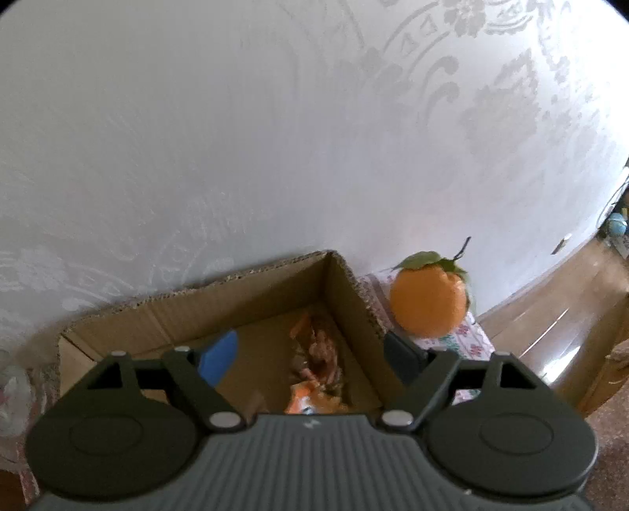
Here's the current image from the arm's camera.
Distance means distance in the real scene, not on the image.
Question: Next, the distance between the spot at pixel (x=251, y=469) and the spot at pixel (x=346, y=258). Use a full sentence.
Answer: The 3D distance between the spot at pixel (x=251, y=469) and the spot at pixel (x=346, y=258) comes to 253 mm.

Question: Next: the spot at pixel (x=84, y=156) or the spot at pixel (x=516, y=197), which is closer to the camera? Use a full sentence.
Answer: Checking the spot at pixel (x=84, y=156) against the spot at pixel (x=516, y=197), the one with less depth is the spot at pixel (x=84, y=156).

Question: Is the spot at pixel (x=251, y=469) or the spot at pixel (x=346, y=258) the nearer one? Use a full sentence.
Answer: The nearer to the camera, of the spot at pixel (x=251, y=469) and the spot at pixel (x=346, y=258), is the spot at pixel (x=251, y=469).

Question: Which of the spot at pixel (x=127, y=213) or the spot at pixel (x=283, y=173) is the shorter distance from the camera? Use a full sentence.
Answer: Between the spot at pixel (x=283, y=173) and the spot at pixel (x=127, y=213), the nearer to the camera turns out to be the spot at pixel (x=127, y=213).

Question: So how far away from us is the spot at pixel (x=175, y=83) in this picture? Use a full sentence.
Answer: The camera sees the spot at pixel (x=175, y=83) at a depth of 115 mm.

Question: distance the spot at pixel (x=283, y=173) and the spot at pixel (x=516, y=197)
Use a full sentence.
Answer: A straight line from the spot at pixel (x=283, y=173) to the spot at pixel (x=516, y=197) would be 365 mm long.

